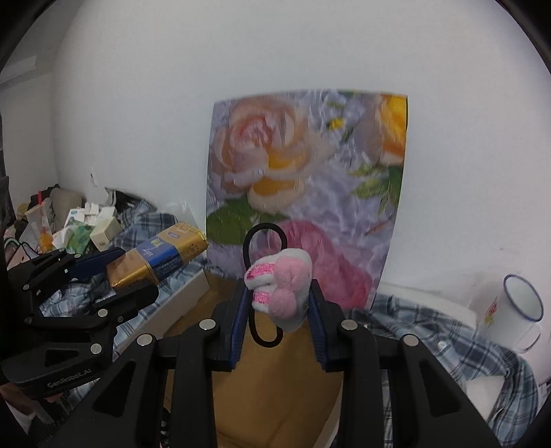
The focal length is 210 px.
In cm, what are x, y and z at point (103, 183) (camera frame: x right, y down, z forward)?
(-73.7, -19.8, 66.8)

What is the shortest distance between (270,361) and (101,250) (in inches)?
17.07

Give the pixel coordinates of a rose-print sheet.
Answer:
[310,179]

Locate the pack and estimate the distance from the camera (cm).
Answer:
[158, 255], 14.9 cm

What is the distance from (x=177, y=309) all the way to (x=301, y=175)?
251 mm

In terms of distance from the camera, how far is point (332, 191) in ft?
0.83

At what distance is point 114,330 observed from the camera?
90 millimetres

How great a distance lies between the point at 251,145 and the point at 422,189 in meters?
0.26

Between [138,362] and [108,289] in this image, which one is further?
[108,289]

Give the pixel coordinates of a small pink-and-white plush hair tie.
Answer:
(281, 289)

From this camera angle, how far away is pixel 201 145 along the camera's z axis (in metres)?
0.37

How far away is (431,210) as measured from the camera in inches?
9.64

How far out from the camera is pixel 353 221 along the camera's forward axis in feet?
0.81

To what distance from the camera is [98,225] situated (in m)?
0.37

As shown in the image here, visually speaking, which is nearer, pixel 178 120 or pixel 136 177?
pixel 178 120

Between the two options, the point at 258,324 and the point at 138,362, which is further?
the point at 258,324

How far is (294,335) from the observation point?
0.25 m

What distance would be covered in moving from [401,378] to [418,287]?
0.33m

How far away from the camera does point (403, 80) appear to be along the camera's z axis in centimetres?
18.6

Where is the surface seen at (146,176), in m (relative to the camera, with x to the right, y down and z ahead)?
(-0.354, -0.146, 0.492)
